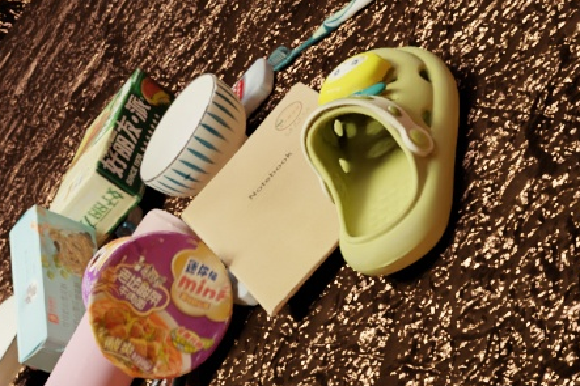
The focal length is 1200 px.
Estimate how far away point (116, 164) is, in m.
1.295
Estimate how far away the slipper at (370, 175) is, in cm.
76.3
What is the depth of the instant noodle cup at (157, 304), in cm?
93.1
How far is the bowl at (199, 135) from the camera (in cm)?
110.8
